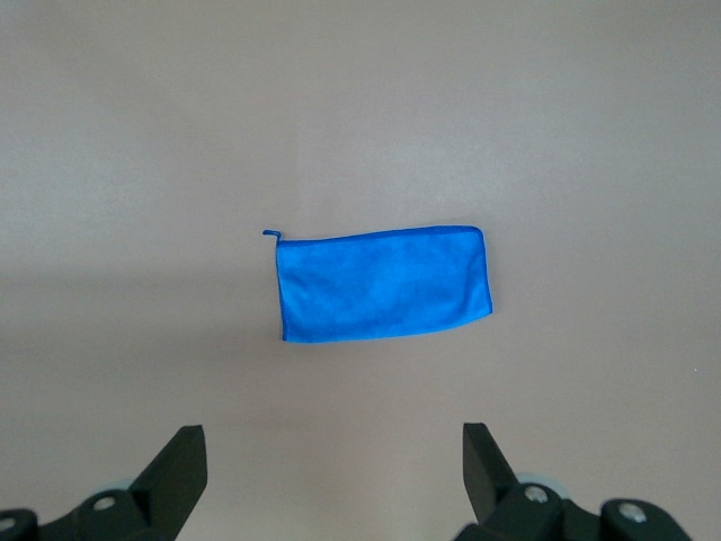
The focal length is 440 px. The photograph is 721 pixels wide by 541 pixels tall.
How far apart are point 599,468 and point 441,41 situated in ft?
2.133

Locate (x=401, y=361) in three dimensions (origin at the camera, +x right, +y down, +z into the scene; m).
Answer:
(0.055, 0.129, 0.631)

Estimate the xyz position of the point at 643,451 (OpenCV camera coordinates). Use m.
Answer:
(0.413, 0.264, 0.635)

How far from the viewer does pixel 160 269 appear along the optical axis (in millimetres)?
625

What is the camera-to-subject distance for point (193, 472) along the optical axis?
13.9 centimetres

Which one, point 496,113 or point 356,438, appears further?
point 356,438

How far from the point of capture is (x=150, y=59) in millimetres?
589

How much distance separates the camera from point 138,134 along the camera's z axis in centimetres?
60.2

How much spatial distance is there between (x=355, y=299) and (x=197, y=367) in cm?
25.6

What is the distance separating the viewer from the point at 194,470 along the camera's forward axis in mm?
140

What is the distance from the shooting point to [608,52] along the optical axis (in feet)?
1.866

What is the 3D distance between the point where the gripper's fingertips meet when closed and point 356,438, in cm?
51.9

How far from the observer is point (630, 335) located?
61.5 centimetres

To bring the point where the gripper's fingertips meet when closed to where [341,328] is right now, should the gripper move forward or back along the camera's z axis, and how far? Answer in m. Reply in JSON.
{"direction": "forward", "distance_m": 0.463}

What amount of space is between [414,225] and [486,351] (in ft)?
0.680

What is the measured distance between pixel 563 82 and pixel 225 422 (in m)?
0.675

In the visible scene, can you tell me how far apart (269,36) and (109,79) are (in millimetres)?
230

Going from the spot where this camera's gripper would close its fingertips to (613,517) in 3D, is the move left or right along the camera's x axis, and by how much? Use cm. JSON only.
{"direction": "right", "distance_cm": 6.5}

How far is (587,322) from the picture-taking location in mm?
615

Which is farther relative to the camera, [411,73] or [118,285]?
[118,285]

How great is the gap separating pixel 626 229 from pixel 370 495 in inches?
21.08

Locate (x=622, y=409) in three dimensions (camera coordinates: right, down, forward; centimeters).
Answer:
(37.7, 20.0, 62.9)

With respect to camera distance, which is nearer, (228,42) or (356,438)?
(228,42)

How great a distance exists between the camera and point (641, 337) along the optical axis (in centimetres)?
61.5

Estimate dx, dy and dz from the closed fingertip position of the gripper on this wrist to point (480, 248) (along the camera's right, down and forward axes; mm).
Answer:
(172, -93, 437)
